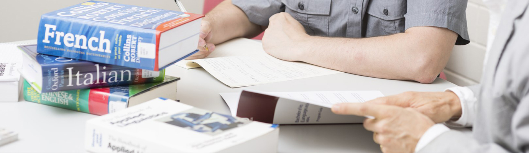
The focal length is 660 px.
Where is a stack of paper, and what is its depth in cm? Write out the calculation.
Location: (253, 65)
Edge pixels: (176, 64), (340, 72)
Apparent size = √((340 - 176)² + (72 - 64)²) = 164 px
Actual size ≈ 32.6 cm
Distance from the camera = focal length · actual size / apparent size = 660 · 32.6 / 164 = 131.2 cm
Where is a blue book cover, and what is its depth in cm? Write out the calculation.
Location: (79, 73)
Edge pixels: (19, 69), (162, 80)
Apparent size = √((162 - 19)² + (80 - 69)²) = 143 px
Actual size ≈ 21.5 cm
Distance from the camera = focal length · actual size / apparent size = 660 · 21.5 / 143 = 99.2 cm
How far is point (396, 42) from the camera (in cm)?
131.7
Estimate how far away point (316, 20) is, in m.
1.616
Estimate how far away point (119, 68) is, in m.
1.016
